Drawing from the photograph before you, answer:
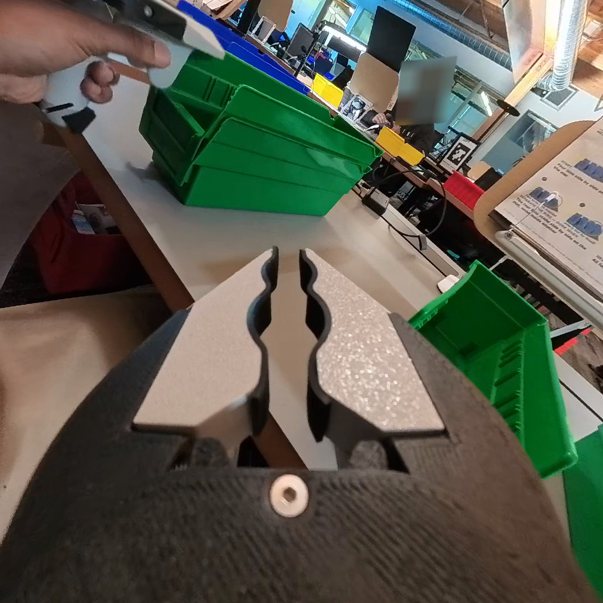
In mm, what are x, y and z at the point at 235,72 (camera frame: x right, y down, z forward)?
(-72, -248, 318)

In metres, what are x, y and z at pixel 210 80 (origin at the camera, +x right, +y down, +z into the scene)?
(-0.096, -0.232, 0.308)

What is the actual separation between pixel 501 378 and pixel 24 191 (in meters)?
0.798

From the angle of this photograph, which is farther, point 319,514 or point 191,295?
point 191,295

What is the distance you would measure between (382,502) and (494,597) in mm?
16

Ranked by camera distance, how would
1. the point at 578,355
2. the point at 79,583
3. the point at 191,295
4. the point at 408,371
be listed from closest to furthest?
the point at 79,583, the point at 408,371, the point at 191,295, the point at 578,355

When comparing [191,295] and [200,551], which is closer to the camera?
[200,551]

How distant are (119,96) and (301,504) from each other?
51.7 centimetres

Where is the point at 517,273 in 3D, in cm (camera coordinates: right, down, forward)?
(117.1, -16.6, 175.5)

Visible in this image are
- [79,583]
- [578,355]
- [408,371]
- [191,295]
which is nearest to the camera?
[79,583]

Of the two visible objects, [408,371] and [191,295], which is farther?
[191,295]

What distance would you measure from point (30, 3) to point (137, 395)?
0.249m

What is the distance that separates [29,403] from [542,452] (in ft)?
1.058

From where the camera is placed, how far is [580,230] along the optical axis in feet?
1.542

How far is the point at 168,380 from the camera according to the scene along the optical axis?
0.073 m

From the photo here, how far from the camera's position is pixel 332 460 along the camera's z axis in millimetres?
214

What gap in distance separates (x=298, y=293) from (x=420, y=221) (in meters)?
2.198

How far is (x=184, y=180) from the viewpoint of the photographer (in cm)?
27.7

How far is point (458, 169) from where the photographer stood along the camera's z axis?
2.573m

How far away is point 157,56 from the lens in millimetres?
229

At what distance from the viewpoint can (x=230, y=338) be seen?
0.085 m

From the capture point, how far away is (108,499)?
5.4cm

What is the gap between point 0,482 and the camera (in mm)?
186
